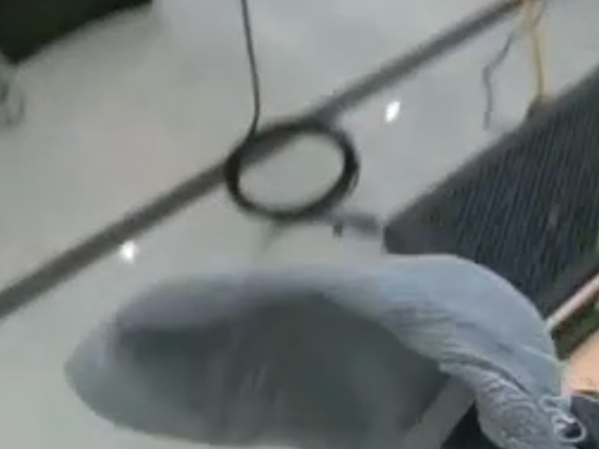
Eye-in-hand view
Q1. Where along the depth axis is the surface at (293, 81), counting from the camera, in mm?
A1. 2170 mm.

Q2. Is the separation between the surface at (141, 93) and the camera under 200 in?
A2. Yes.

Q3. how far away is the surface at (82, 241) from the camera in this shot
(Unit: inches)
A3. 74 in.

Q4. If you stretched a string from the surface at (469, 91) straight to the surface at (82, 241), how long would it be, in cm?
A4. 103 cm.

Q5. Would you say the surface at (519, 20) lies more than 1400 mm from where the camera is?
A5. Yes.

